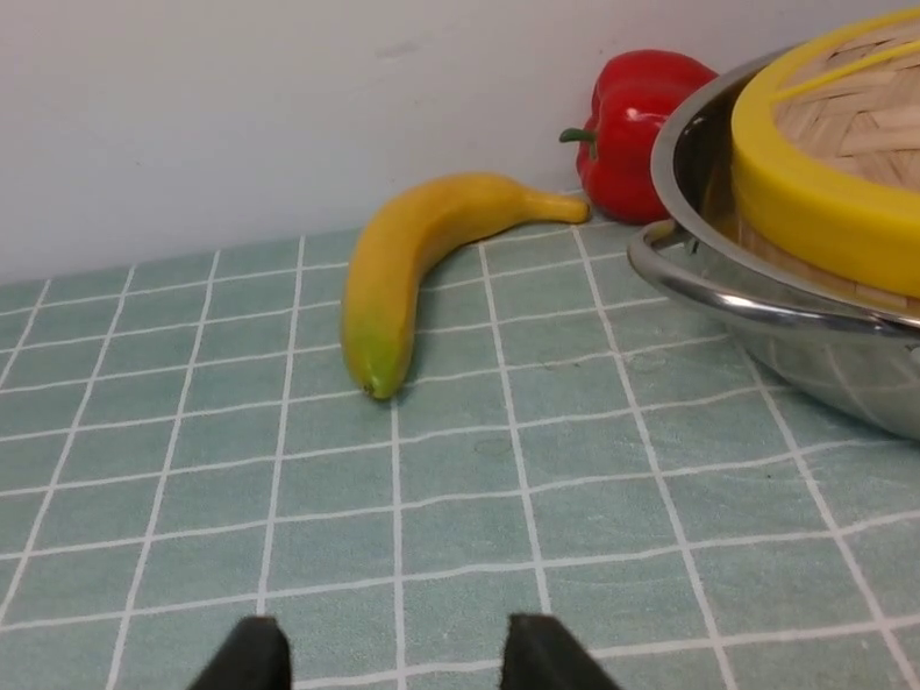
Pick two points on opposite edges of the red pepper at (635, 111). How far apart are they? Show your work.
True size: about 7.7 cm
Edges: (601, 210), (657, 50)
Apparent size = sqrt((657 - 601)^2 + (210 - 50)^2) = 170 px
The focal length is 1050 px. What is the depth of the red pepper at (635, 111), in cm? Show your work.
Distance = focal length * true size / apparent size = 1050 * 7.7 / 170 = 47.6 cm
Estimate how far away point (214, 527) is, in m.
0.38
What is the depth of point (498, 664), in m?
0.31
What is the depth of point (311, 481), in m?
0.39
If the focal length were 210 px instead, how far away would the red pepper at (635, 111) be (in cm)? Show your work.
Distance = focal length * true size / apparent size = 210 * 7.7 / 170 = 9.5 cm
